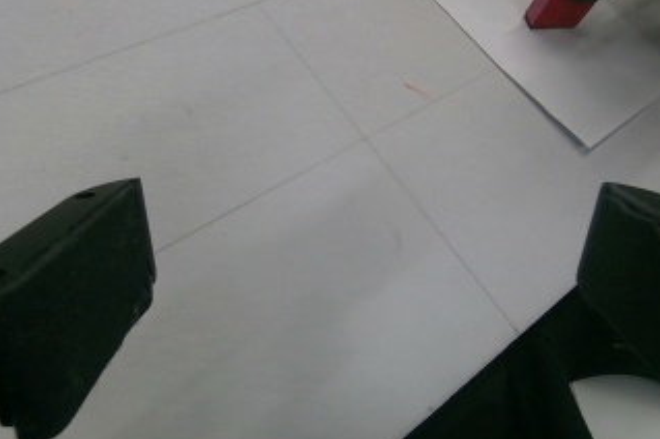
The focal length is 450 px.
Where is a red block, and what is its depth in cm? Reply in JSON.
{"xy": [553, 13], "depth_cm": 24.7}
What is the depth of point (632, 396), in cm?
17.9
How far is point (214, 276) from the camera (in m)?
0.167
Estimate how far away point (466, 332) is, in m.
0.179
